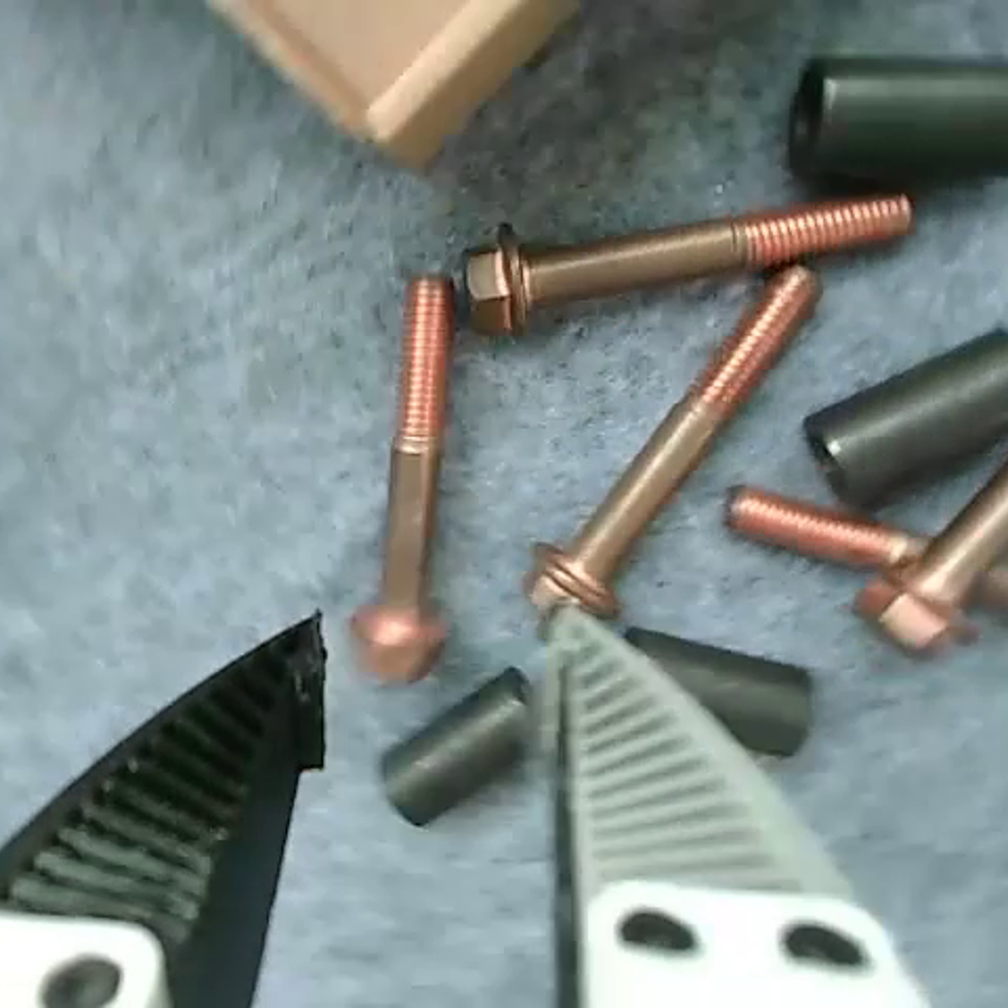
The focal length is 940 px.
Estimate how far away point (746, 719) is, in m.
0.18
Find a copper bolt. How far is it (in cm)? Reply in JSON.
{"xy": [568, 576], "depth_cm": 17.1}
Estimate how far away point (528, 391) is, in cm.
17.9
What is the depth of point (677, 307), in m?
0.17
